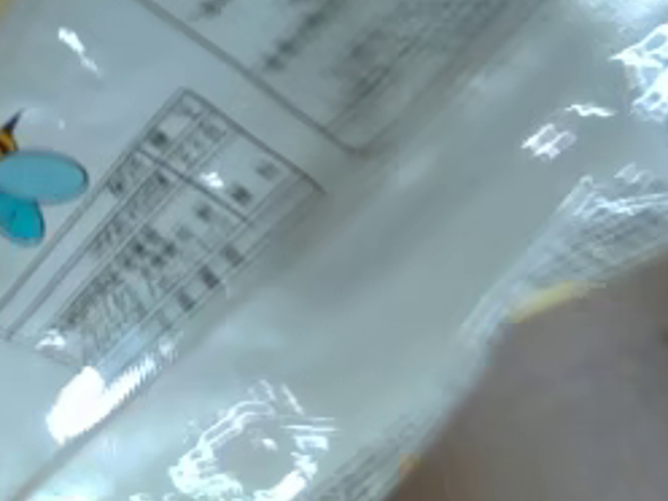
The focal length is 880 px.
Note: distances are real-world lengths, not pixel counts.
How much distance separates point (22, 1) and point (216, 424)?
8.9cm

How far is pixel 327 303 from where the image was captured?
15.3cm

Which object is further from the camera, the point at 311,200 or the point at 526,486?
the point at 526,486

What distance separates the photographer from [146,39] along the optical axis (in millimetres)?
111

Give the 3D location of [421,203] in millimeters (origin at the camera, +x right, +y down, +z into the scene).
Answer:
(14, -8, 146)

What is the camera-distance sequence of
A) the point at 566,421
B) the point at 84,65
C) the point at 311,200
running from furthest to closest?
the point at 566,421 → the point at 311,200 → the point at 84,65

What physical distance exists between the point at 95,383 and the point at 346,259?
47 mm

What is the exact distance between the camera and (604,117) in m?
0.149

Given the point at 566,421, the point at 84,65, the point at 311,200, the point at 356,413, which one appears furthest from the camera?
the point at 566,421

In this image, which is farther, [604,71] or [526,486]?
[526,486]

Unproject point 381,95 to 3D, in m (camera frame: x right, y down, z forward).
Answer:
(0.006, -0.022, 0.129)

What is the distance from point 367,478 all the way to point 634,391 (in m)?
0.065

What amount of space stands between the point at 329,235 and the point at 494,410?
0.073 metres

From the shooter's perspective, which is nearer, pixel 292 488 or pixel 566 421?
pixel 292 488

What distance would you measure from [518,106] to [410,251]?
0.098 feet

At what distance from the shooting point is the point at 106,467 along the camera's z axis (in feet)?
0.525

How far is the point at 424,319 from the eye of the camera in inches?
6.48

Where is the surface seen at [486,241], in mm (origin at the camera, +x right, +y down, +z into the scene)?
(26, -2, 157)

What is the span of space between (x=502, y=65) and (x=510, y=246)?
38 mm

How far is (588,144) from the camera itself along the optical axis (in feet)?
0.498

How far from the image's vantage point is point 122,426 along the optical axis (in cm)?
15.5

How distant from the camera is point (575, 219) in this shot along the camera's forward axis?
163mm

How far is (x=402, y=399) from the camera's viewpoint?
0.179m
